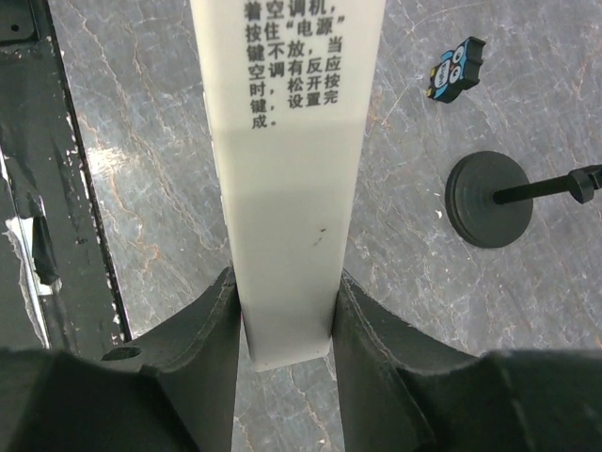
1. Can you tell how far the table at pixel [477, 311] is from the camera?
480 mm
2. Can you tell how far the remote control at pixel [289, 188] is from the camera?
81 mm
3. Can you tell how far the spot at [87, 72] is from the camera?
373 mm
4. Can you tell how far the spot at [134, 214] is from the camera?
377 mm
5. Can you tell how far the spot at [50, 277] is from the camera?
352 mm
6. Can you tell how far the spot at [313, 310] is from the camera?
118 mm
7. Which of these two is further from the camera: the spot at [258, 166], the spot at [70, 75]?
The spot at [70, 75]
